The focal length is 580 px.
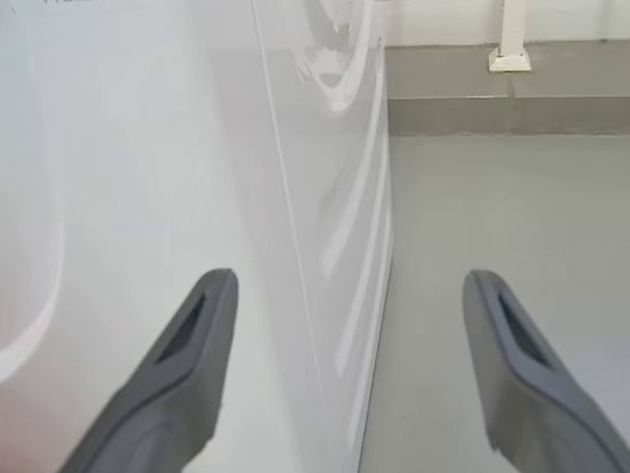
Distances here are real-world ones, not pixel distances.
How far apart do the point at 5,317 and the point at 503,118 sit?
795 mm

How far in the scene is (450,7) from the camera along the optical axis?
3.155 ft

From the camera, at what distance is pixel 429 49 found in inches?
40.62

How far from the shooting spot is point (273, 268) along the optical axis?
24.1 cm

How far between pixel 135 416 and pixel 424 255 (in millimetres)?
667

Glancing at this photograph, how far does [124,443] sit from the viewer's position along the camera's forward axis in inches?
2.73

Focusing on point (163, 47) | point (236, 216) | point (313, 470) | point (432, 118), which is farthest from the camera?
point (432, 118)

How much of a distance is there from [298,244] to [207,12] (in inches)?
5.25

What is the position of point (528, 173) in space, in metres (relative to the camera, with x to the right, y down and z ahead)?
(0.312, -0.094, 0.827)

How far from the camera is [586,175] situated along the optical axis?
0.80m

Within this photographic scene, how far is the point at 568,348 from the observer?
0.59 m

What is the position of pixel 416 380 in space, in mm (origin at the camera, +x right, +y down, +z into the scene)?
(101, 144, 584)

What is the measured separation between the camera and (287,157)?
250mm

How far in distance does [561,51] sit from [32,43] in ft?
3.32

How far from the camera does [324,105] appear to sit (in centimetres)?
30.9

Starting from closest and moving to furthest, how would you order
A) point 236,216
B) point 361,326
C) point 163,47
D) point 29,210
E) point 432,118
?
point 163,47 → point 236,216 → point 29,210 → point 361,326 → point 432,118

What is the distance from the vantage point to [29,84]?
20.6 centimetres

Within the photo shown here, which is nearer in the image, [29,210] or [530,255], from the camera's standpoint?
[29,210]

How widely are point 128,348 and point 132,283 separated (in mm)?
46

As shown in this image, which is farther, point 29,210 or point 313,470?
point 313,470

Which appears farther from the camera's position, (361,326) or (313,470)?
(361,326)

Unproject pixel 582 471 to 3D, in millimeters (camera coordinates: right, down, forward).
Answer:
(30, 26, 64)

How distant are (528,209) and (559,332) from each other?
0.21 metres
